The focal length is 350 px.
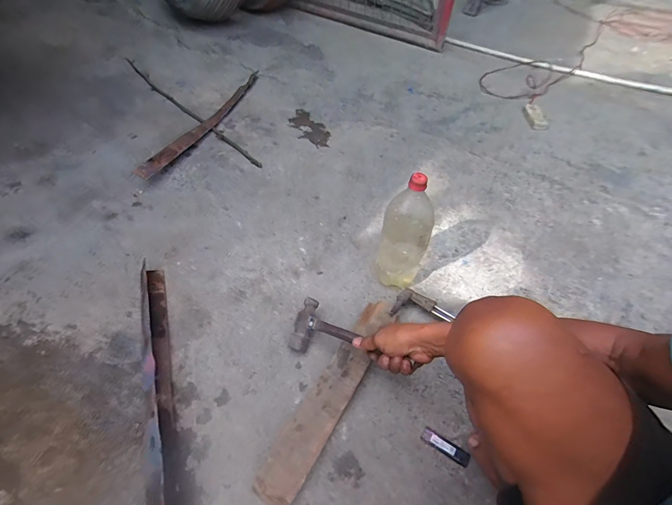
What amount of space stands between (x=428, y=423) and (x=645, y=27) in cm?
250.9

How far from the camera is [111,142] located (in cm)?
113.5

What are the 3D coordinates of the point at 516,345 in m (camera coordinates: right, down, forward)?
(0.159, 0.082, 0.310)

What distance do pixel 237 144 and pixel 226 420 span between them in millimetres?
823

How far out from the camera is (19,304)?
0.77 meters

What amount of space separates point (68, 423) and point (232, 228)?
512 mm

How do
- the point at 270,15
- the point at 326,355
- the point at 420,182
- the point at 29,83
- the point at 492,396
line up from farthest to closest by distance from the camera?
the point at 270,15 → the point at 29,83 → the point at 326,355 → the point at 420,182 → the point at 492,396

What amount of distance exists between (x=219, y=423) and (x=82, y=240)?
0.60 meters

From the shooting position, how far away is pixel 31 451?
59.9cm

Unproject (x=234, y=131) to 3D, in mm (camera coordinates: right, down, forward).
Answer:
(-340, -404, 1178)

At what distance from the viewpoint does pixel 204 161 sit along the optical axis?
1081 millimetres

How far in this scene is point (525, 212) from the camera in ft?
3.18

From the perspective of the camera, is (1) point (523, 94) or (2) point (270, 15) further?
(2) point (270, 15)

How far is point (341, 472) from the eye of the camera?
0.58 m

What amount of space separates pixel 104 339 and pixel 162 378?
184 millimetres

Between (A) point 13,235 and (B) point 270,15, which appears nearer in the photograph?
(A) point 13,235

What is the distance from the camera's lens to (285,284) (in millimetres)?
816

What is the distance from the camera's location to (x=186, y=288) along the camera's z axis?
2.633 ft

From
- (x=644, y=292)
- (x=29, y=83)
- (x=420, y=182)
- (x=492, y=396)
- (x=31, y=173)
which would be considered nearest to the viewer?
(x=492, y=396)

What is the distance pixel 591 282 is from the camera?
32.64 inches

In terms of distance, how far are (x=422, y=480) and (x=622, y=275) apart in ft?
2.27

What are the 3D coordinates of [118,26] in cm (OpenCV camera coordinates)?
(-108.5, -112.5, 175.4)

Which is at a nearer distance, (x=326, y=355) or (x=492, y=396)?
(x=492, y=396)
